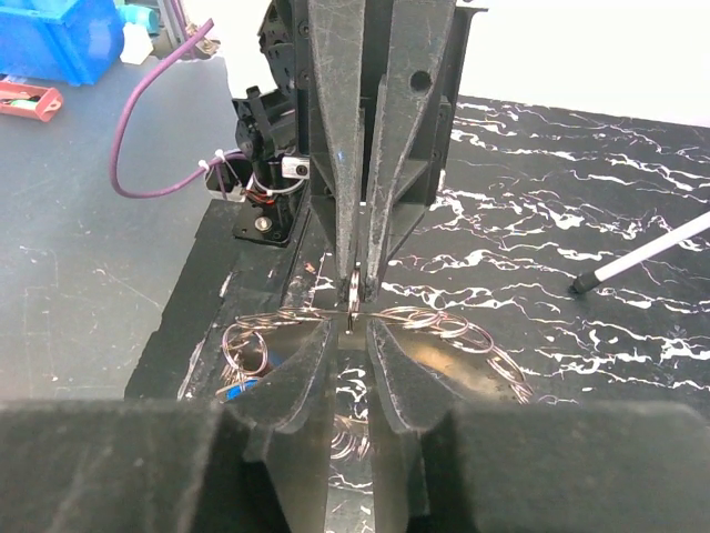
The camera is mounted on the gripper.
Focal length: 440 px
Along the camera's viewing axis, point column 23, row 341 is 0.442 m out.
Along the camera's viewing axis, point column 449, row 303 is 0.478 m out.
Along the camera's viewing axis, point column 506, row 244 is 0.526 m out.
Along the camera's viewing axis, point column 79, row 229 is 0.524 m out.
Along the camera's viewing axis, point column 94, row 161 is 0.588 m out.
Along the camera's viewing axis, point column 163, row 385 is 0.420 m out.
